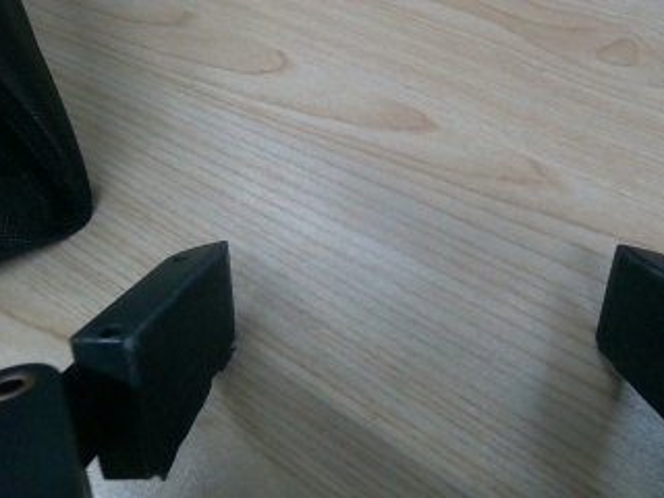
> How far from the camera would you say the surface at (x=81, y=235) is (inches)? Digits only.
4.7
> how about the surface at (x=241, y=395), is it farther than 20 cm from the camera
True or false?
False
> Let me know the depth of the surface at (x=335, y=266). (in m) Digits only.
0.108
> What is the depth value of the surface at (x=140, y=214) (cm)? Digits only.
12.0
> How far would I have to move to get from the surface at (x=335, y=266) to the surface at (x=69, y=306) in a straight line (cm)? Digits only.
6.2
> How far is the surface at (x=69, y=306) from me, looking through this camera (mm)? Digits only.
109
